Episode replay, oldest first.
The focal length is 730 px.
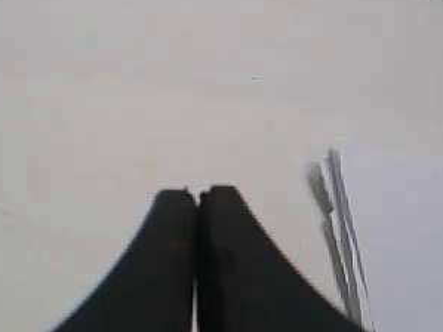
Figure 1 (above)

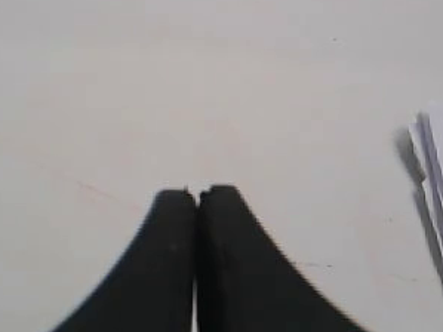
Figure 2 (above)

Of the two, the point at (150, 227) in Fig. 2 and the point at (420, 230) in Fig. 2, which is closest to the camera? the point at (150, 227) in Fig. 2
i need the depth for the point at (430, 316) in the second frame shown 337 mm
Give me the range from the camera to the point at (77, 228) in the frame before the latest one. 378 mm
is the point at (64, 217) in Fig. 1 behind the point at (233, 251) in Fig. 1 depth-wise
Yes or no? yes
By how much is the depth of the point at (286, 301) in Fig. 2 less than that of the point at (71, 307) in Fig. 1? 257 mm
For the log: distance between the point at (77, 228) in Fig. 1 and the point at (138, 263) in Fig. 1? 293 mm
